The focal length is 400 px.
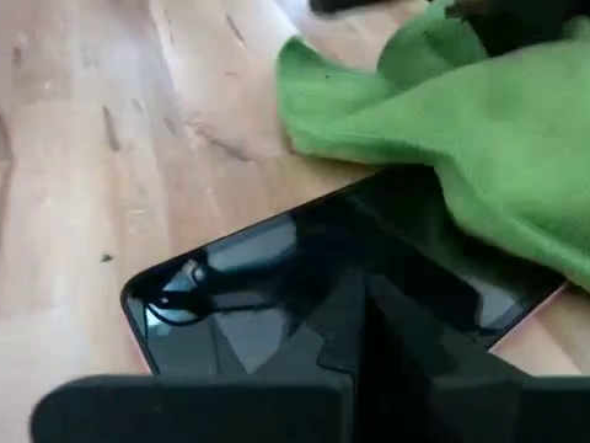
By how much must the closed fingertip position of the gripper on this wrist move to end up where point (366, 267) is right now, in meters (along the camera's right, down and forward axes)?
(0.003, -0.005, 0.018)

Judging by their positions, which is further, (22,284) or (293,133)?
(293,133)

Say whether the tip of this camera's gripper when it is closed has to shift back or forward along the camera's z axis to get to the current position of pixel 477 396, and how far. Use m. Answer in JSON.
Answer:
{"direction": "back", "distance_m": 0.066}

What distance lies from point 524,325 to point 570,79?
89 mm

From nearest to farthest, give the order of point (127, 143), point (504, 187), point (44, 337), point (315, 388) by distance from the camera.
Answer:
point (315, 388), point (44, 337), point (504, 187), point (127, 143)

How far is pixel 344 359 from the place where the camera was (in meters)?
0.061

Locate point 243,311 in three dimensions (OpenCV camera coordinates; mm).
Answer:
(-14, 26, 114)

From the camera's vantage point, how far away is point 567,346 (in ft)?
0.370

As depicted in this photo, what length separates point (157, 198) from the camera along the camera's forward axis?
0.142m

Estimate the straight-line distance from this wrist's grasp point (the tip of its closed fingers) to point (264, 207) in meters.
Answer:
0.052

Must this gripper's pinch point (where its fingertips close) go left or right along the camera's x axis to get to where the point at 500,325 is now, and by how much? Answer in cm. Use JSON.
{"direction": "right", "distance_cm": 4.2}

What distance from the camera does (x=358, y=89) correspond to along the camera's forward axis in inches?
7.29

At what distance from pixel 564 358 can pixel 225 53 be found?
0.206 metres

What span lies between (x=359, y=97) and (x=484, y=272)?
0.318 ft

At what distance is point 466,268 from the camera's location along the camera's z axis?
127 millimetres

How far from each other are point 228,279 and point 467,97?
0.353 feet

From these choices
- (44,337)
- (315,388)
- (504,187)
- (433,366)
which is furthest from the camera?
(504,187)

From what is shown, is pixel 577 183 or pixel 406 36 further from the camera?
pixel 406 36

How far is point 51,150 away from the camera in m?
0.153

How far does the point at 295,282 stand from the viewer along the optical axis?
0.121m

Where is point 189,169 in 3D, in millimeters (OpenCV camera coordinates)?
(-39, -20, 154)

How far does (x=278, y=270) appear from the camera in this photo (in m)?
0.123

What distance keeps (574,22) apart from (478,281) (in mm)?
114

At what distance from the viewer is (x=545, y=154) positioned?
127mm

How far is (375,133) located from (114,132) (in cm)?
10.3

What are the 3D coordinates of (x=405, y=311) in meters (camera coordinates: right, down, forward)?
(0.023, 0.019, 0.080)

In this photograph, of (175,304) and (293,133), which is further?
(293,133)
